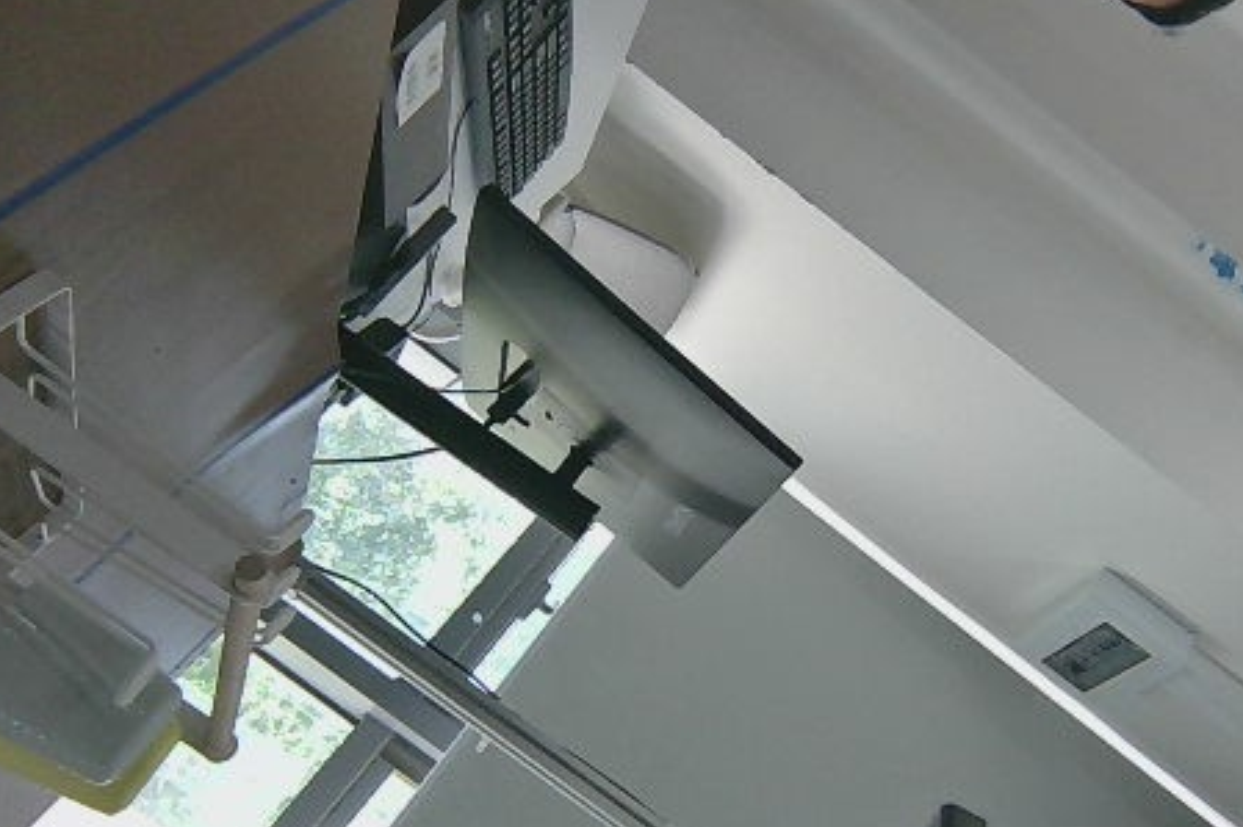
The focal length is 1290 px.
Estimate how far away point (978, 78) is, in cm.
238.8
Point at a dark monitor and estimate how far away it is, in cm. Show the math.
Position in the image: (604, 405)
Opposite edges: (465, 283), (737, 523)
Apparent size = √((737 - 465)² + (523 - 283)²) = 363 px
Actual size ≈ 31.0 cm
Depth = focal length × actual size / apparent size = 1290 × 31.0 / 363 = 110.2 cm
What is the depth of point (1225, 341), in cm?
248.3
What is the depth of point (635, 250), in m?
2.430
